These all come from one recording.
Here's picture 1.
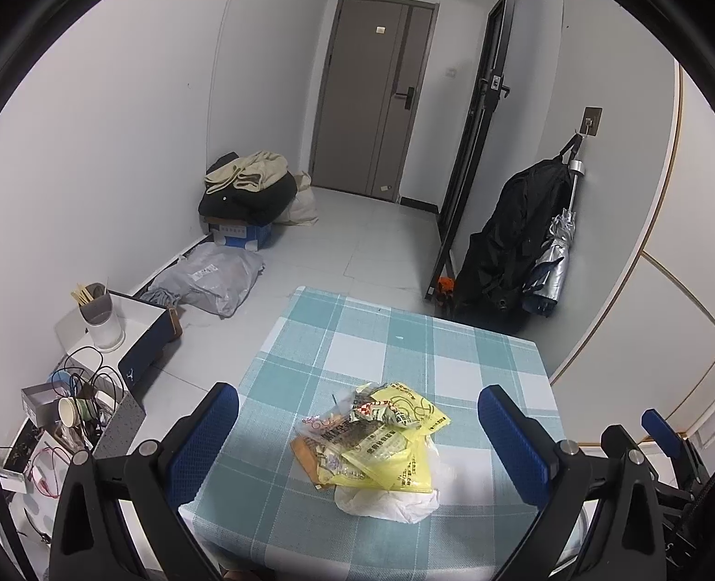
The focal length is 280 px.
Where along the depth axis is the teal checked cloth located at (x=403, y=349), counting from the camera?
13.6 inches
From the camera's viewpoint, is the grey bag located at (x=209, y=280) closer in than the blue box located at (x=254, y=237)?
Yep
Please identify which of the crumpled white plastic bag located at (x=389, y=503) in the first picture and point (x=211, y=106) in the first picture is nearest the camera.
The crumpled white plastic bag located at (x=389, y=503) in the first picture
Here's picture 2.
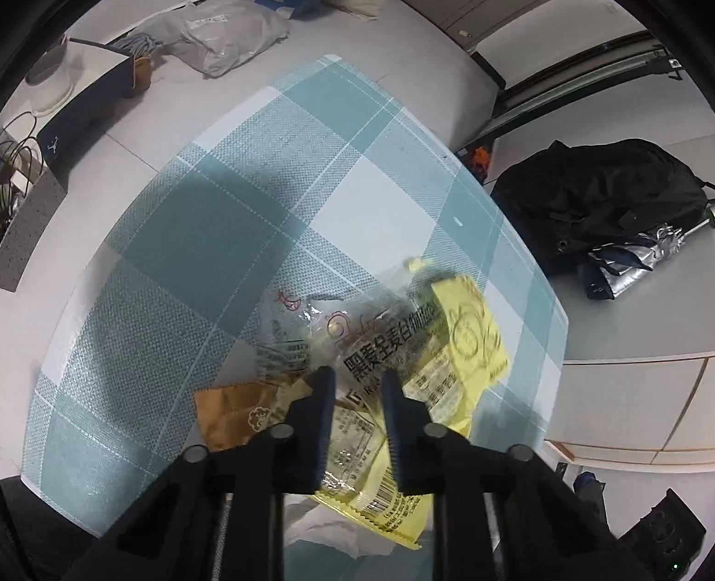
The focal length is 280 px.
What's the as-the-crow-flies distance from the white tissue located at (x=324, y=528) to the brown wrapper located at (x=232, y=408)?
3.5 inches
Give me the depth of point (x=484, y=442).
7.1 inches
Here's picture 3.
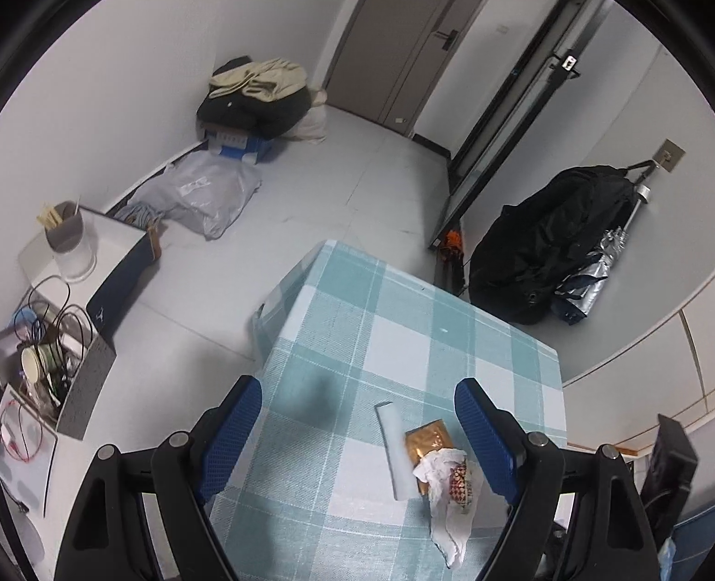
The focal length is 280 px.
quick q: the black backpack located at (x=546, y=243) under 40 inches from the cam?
Yep
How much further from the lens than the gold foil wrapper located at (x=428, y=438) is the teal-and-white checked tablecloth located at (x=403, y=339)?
2.5 inches
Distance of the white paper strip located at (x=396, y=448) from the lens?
8.0 inches
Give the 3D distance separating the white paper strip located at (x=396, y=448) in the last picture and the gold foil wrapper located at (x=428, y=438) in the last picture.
1.3 inches
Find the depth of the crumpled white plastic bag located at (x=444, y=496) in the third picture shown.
7.3 inches
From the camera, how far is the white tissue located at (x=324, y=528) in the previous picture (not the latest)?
4.5 inches
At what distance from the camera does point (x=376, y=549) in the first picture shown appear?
6.0 inches
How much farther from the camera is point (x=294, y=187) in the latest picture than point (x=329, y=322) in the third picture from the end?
24.7 inches
